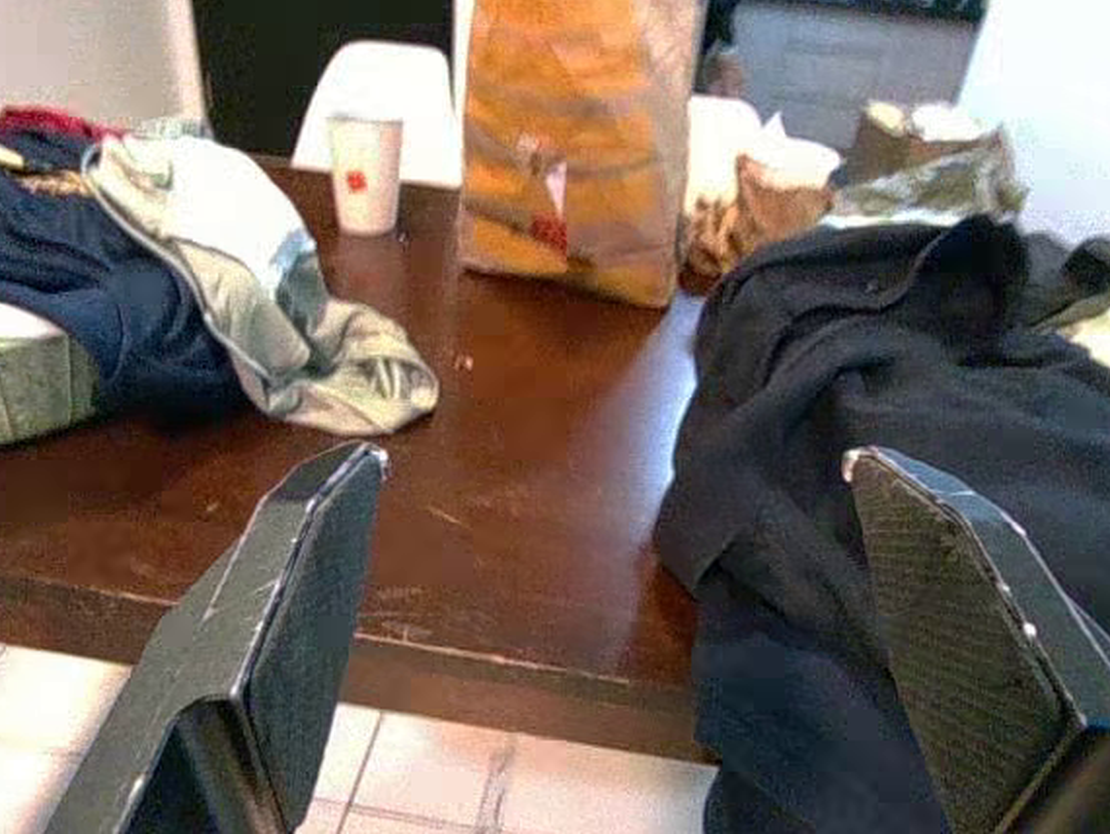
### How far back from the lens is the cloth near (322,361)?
Roughly 47.0 cm.

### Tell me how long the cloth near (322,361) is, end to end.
Roughly 22.3 cm.

